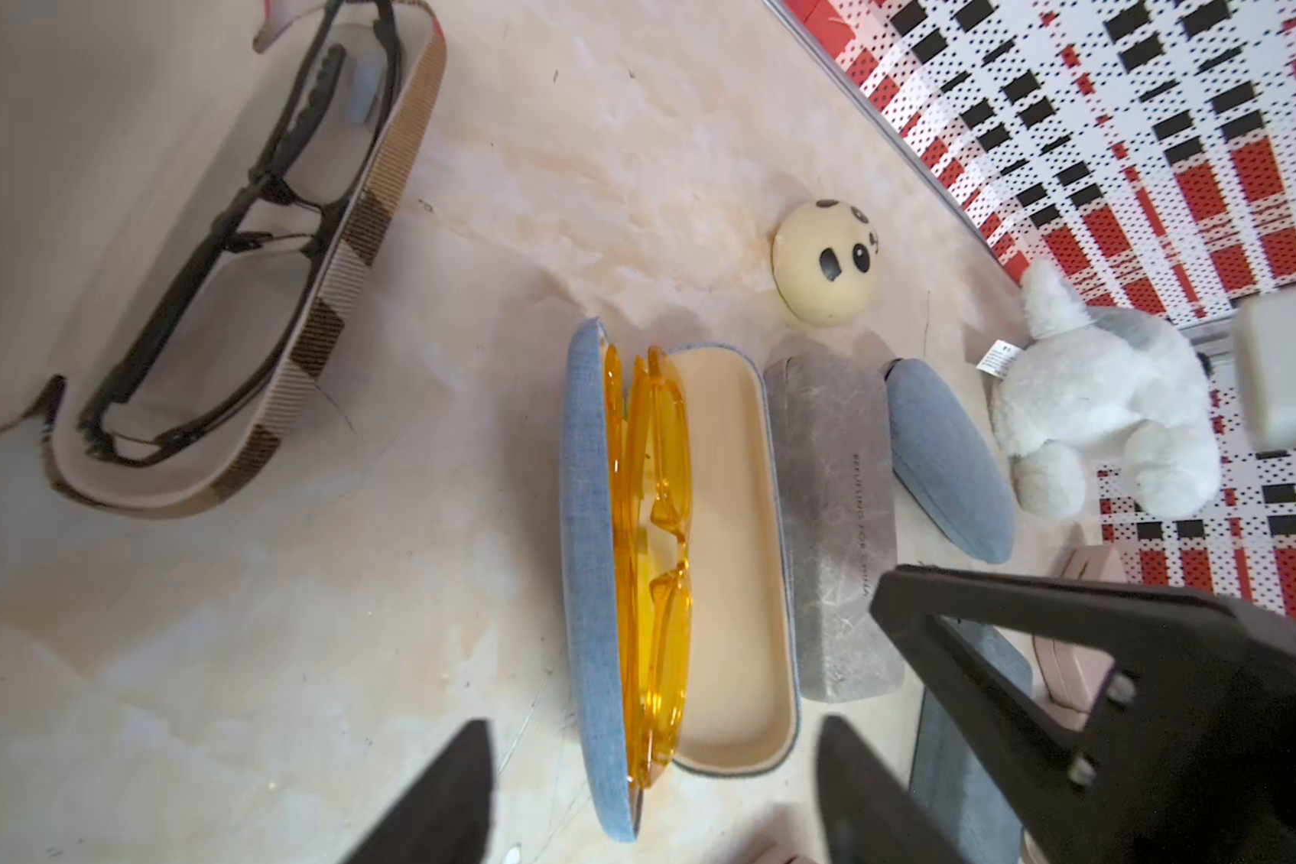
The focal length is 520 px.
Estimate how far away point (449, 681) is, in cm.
17.3
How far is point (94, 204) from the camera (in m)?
0.140
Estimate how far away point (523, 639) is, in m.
0.189
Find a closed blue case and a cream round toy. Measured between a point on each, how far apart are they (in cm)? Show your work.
Closed blue case: pixel (952, 459), depth ≈ 32.1 cm
Cream round toy: pixel (823, 263), depth ≈ 27.9 cm
Offset in the image plane ≈ 13.7 cm
Depth offset = 32.1 - 27.9 = 4.2 cm
Distance = √(offset in the image plane² + depth offset²) = √(13.7² + 4.2²) = 14.3 cm
